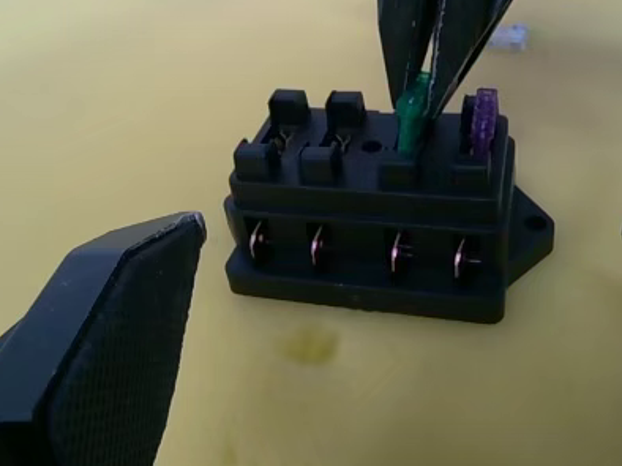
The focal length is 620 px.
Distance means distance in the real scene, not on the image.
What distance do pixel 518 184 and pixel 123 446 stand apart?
0.122 metres

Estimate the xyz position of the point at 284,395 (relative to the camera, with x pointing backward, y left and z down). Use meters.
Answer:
(-0.130, 0.005, 0.033)

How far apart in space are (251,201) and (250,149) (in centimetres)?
1.2

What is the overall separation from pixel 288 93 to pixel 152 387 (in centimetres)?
8.7

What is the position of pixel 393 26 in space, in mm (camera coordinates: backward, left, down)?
(-124, -17, -43)

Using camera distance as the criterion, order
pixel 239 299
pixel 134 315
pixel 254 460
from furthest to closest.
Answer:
pixel 239 299 → pixel 254 460 → pixel 134 315

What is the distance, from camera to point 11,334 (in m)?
0.067

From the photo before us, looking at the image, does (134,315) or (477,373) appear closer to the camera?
(134,315)

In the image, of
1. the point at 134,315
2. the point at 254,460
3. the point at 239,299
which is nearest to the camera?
the point at 134,315

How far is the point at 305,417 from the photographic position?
0.125 metres

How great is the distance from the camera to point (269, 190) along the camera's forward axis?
0.140 m

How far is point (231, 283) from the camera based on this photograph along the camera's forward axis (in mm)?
153

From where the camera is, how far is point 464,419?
11.7 cm

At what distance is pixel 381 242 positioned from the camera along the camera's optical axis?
0.455 feet

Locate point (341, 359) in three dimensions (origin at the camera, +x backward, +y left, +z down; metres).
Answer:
(-0.134, -0.007, 0.027)

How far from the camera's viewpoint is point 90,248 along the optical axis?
0.080 metres

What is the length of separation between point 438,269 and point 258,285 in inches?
1.68

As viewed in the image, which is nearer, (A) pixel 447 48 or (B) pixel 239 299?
(A) pixel 447 48

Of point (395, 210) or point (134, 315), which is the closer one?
point (134, 315)

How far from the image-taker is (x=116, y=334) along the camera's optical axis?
71 mm

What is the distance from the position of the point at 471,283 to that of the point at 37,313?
0.296ft

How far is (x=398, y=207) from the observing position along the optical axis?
0.131 meters

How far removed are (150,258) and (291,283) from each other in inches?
2.62
